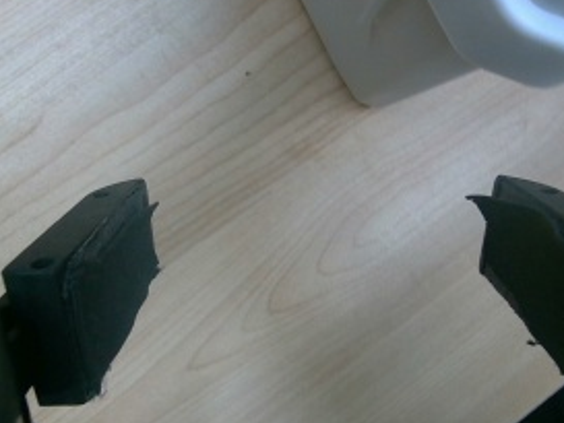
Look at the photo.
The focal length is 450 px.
From this vantage point, how far off is point column 50, row 95?
Answer: 7.6 inches.
From this vantage point, how far off is point column 15, row 294?
Answer: 2.7 inches.
From this vantage point, how far off is point column 414, row 337?
Answer: 8.8 inches.
